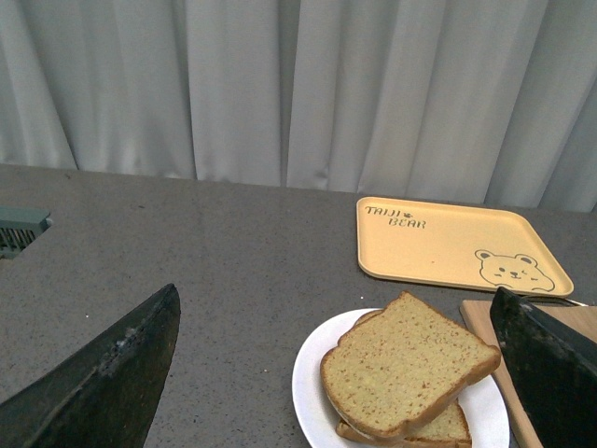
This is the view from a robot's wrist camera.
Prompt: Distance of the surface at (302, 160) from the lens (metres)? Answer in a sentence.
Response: Judging by eye, the surface at (302, 160) is 0.717 meters from the camera.

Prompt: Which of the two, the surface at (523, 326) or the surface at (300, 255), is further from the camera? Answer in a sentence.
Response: Out of the surface at (523, 326) and the surface at (300, 255), the one further from the camera is the surface at (300, 255).

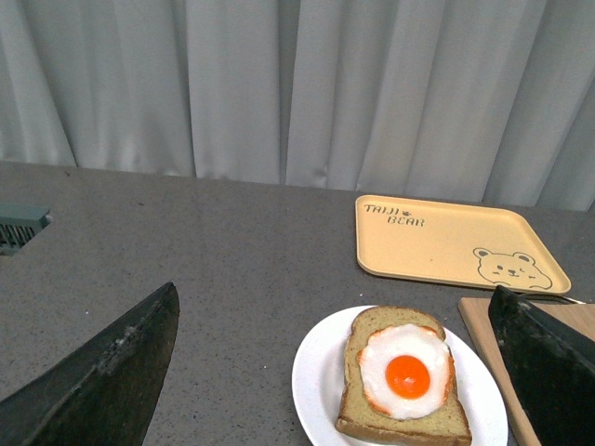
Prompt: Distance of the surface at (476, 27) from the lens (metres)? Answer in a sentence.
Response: Judging by eye, the surface at (476, 27) is 0.575 meters from the camera.

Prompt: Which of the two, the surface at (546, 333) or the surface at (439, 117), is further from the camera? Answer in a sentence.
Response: Out of the surface at (546, 333) and the surface at (439, 117), the one further from the camera is the surface at (439, 117).

